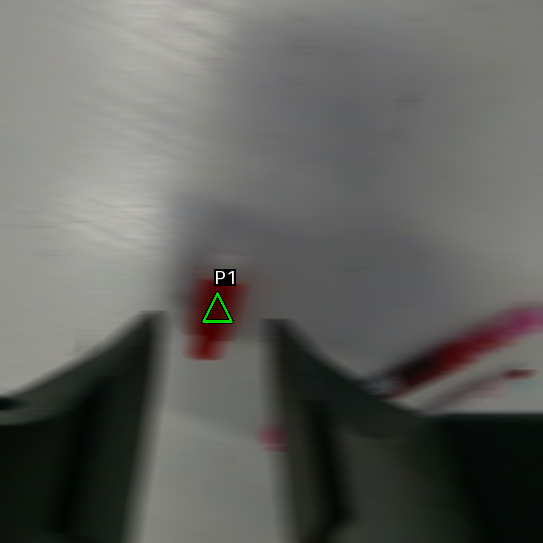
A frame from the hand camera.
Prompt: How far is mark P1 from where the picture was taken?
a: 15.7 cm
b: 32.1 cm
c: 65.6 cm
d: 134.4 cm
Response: a

